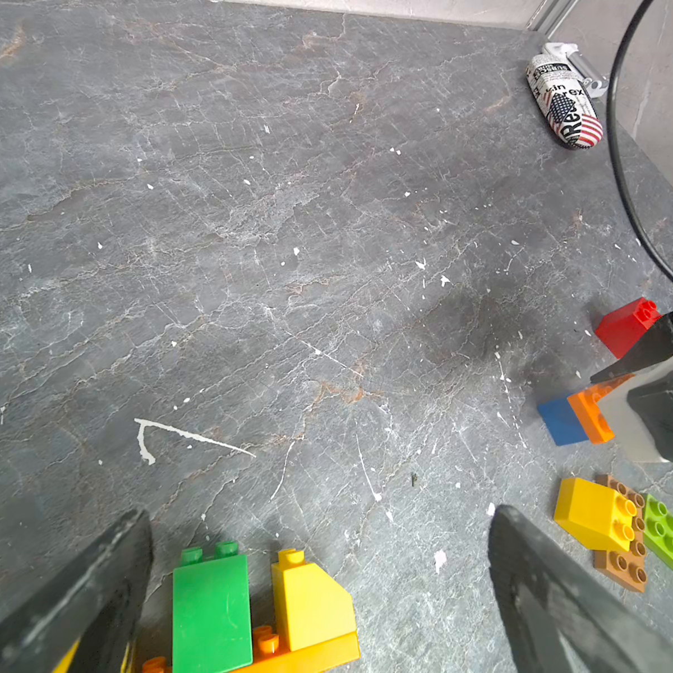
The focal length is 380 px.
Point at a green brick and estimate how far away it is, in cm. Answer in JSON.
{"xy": [211, 585], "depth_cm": 16.0}
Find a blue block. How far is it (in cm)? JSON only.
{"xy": [562, 424], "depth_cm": 27.7}
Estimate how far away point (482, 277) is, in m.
0.34
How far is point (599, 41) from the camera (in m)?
0.62
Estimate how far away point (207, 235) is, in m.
0.27
